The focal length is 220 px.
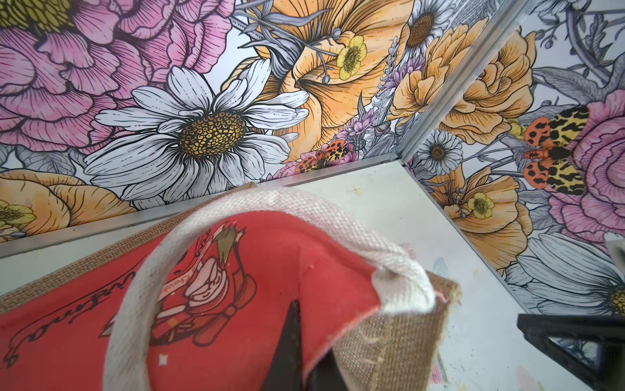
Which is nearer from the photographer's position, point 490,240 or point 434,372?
point 434,372

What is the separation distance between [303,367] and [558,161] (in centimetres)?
63.7

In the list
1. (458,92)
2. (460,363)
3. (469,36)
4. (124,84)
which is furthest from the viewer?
(458,92)

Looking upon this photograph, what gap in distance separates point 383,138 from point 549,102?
32.4 cm

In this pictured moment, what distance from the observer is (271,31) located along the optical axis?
27.9 centimetres

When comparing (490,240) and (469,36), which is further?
(490,240)

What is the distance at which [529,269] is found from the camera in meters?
0.513

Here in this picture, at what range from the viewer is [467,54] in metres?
0.499

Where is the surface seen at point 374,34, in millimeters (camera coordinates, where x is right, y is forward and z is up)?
(111, 352, 234)

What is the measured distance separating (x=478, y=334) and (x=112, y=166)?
66.6cm

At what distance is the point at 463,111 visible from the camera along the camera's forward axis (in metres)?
0.561

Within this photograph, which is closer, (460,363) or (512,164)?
(460,363)

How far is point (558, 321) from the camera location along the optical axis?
0.727 feet

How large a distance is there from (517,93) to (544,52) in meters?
0.071

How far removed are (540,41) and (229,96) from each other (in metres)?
0.593

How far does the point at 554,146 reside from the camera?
43.8 cm

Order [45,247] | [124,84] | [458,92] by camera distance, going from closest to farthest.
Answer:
[124,84], [45,247], [458,92]

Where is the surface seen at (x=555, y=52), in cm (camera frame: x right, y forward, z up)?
(47.0, 41.1, 24.0)

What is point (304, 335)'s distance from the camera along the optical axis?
0.073 meters

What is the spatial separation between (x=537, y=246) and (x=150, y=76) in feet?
2.552

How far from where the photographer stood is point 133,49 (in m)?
0.229

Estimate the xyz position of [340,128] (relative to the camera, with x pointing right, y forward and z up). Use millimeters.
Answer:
(78, 493, 128)

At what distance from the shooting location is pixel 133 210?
0.388m
